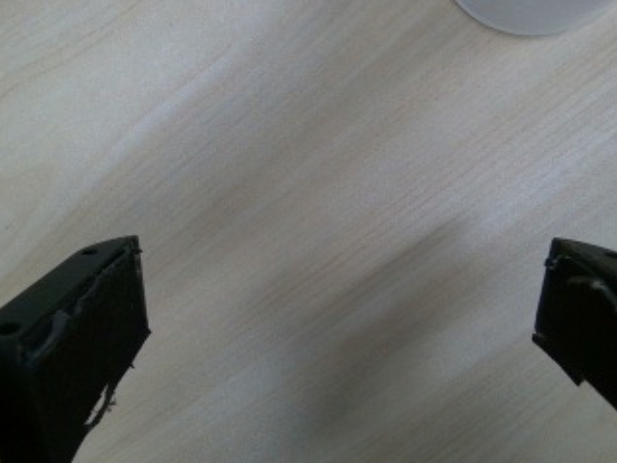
Camera-wise, the spot at (58, 375) or the spot at (313, 359), which is closer?
Answer:
spot at (58, 375)
Checking: how far is the table at (280, 145) from my camera right now (inches)?
Answer:
5.1
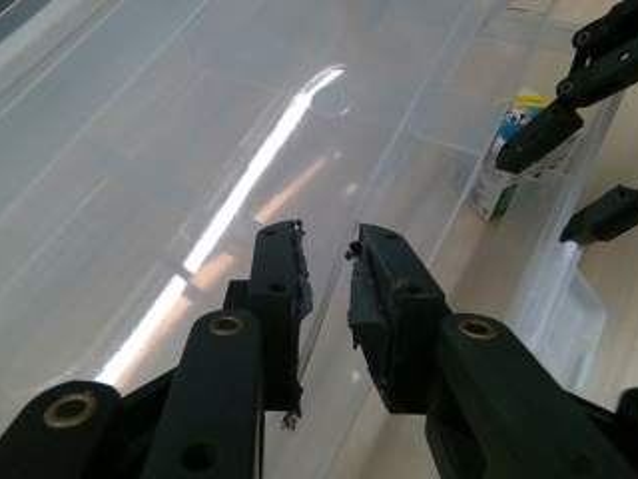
Camera-wise, the spot at (276, 326) or the small printed carton at (489, 190), which is closer?
Answer:
spot at (276, 326)
Checking: how far is the spot at (242, 120) from my camera right now (inches)?
Answer:
14.9
